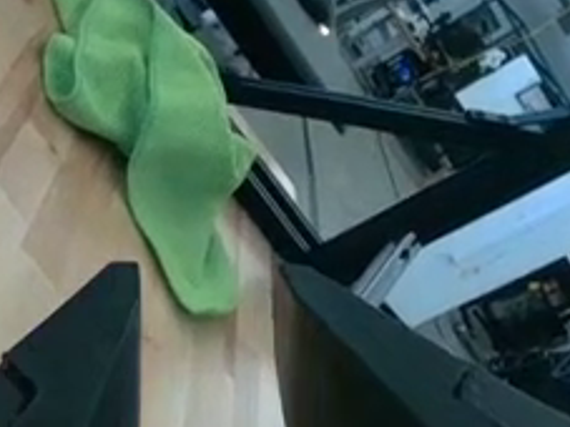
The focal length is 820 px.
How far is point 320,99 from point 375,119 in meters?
0.048

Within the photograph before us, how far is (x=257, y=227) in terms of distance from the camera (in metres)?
0.718

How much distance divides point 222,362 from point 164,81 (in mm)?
183

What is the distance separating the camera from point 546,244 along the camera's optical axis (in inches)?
161.40

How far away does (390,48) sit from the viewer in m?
4.939

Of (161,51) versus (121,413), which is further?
(161,51)

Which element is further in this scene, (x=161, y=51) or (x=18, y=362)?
(x=161, y=51)

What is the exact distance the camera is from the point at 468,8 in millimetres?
4963

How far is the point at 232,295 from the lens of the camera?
0.558 m

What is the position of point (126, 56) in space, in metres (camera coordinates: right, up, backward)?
(-0.104, 0.103, -0.521)

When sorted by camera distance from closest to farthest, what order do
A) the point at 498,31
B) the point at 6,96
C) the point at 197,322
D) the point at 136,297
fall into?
the point at 136,297
the point at 6,96
the point at 197,322
the point at 498,31

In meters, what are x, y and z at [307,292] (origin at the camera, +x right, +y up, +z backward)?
(0.002, -0.009, -0.098)

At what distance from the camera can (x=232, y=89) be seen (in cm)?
66.0

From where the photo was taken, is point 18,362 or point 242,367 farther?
point 242,367

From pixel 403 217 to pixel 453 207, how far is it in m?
0.042

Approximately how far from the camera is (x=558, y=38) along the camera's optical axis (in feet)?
16.205

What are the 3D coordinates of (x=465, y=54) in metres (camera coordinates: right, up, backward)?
(1.040, 0.950, -5.018)

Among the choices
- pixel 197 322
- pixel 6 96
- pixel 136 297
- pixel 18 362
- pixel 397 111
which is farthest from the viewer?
pixel 397 111

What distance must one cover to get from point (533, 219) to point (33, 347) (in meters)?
4.152

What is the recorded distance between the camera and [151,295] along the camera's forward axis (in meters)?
0.477

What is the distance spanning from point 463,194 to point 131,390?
649 millimetres

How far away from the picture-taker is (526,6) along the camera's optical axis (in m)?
4.925

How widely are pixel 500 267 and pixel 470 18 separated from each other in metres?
1.618
